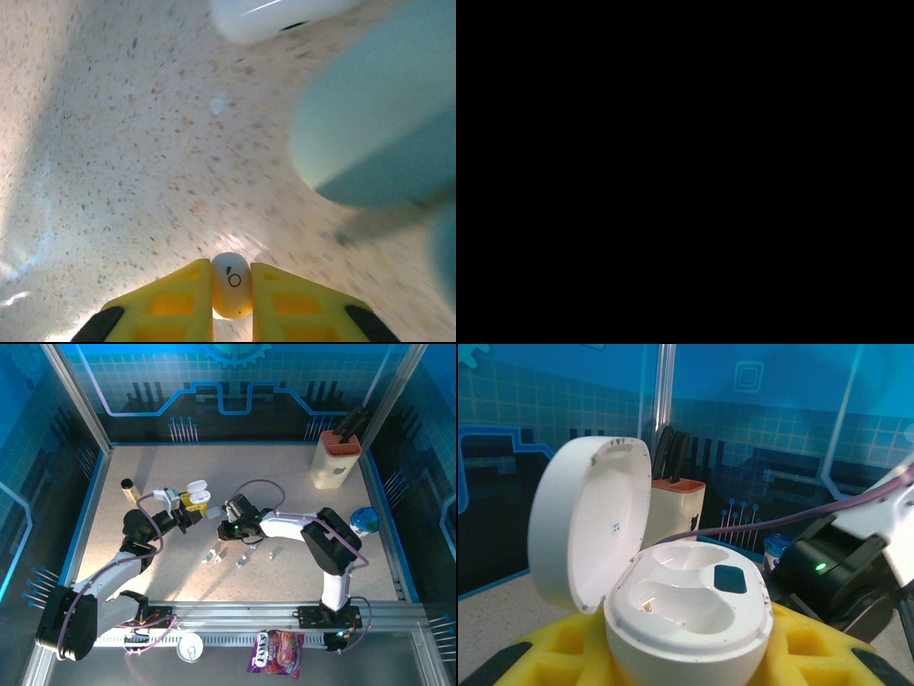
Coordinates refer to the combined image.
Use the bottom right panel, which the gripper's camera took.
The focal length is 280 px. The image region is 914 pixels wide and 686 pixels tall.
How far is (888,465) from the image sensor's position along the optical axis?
0.63m

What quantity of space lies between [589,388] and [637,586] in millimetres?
696

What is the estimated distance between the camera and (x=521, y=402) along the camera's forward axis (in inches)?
20.67

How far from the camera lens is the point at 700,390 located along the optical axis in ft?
2.65

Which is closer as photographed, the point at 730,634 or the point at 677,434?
the point at 730,634

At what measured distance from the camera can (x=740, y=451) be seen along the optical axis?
2.589 feet

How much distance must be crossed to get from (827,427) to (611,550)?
73.1 cm

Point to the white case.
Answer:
[686,621]

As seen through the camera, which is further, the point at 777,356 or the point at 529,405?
the point at 777,356

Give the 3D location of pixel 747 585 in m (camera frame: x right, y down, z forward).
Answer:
(0.015, 0.018, 0.070)

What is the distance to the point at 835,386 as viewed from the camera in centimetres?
64.6

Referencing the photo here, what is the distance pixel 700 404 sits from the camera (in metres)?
0.82

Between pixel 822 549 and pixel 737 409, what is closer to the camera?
pixel 822 549

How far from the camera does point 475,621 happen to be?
1.443ft

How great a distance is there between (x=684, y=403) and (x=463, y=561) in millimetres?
675

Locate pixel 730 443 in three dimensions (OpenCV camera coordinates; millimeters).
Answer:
(128, -207, 797)

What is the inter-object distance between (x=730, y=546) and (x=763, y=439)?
0.33 meters

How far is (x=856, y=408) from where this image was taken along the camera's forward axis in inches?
25.03
